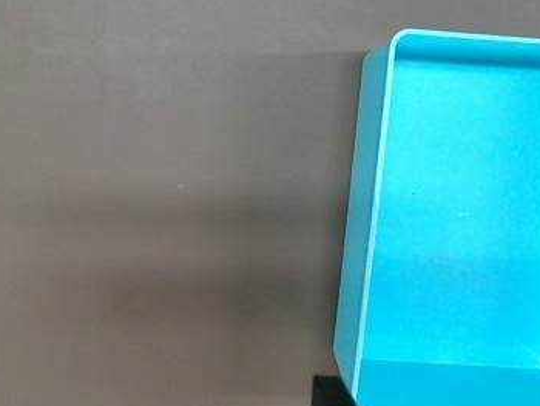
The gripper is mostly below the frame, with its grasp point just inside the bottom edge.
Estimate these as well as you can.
Left or right of the gripper: the bin located at (x=363, y=215)?
=> right
depth from camera for the bin located at (x=363, y=215)
In millimeters, please.
=> 495 mm
